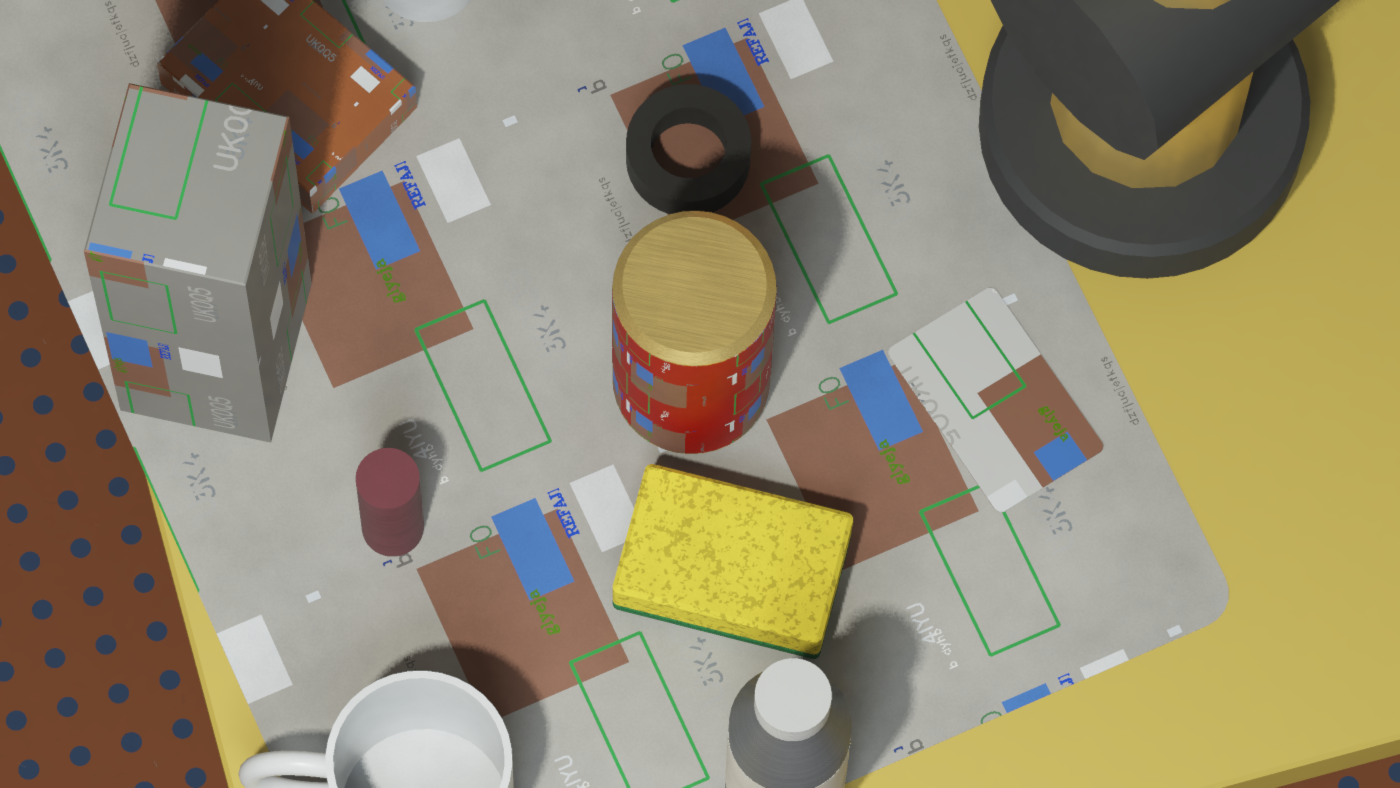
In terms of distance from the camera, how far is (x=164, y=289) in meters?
2.51

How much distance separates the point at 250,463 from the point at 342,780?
0.487ft

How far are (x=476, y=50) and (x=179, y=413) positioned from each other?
0.21 metres

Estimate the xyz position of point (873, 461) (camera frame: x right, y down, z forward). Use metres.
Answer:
(0.072, 0.028, 2.675)

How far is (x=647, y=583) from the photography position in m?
2.63

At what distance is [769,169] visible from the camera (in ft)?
8.91

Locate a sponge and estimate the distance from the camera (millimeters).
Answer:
[732,561], 2632 millimeters

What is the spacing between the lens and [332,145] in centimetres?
268.9

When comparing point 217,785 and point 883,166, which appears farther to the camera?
point 217,785

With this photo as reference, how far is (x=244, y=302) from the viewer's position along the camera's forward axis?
250.8 centimetres

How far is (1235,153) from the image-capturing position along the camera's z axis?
268.3 centimetres

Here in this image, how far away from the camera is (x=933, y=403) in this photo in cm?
268.2

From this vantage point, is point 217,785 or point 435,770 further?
point 217,785

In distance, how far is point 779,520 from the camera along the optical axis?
2.64 meters

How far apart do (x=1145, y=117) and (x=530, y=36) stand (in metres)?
0.33

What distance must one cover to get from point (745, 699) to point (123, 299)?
29.3cm

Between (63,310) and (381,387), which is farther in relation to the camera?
(63,310)

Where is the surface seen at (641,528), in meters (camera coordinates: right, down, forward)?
(-0.024, 0.055, 2.636)
